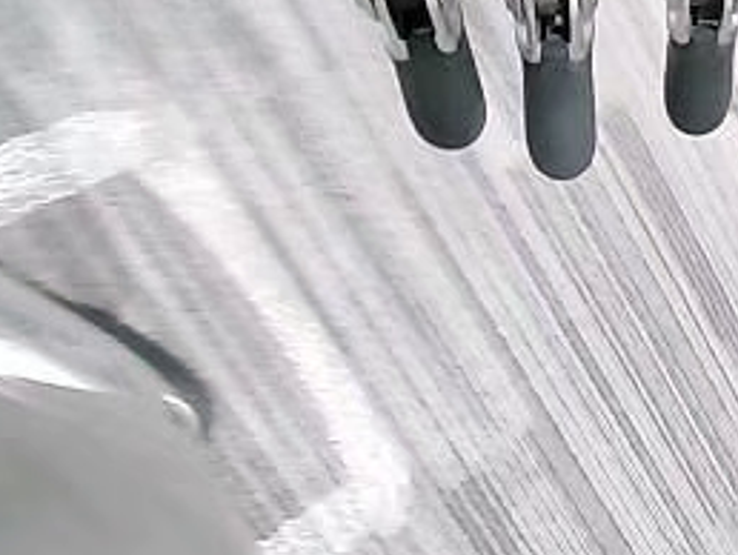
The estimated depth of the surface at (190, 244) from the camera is 55.3 centimetres.
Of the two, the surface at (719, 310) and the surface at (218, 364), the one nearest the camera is the surface at (218, 364).
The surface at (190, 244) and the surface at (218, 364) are 7.3 centimetres apart.
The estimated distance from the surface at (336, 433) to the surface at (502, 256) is 16.5 centimetres.
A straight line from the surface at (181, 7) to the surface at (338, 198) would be 14.1 centimetres long.
